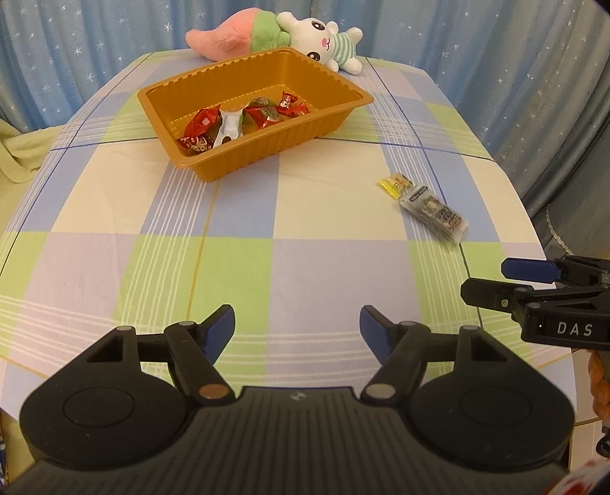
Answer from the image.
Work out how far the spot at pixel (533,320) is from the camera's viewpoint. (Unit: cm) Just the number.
11

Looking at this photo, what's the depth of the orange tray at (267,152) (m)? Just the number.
0.34

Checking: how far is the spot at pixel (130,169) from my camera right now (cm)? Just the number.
33

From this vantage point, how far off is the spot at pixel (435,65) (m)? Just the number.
0.72

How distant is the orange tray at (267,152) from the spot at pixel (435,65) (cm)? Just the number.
77

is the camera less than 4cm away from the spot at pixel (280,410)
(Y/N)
N

